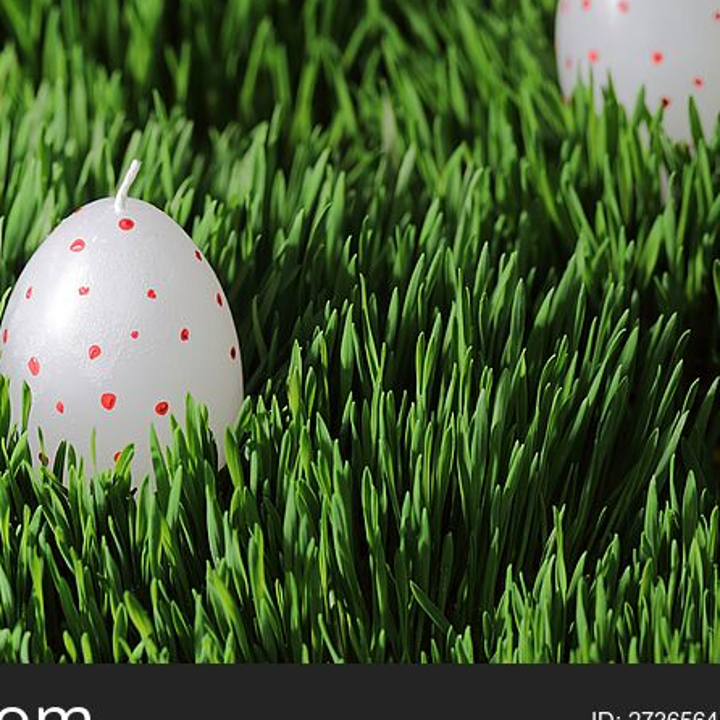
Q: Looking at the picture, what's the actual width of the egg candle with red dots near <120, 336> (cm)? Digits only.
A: 4.5
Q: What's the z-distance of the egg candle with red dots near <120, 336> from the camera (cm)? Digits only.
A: 47.0
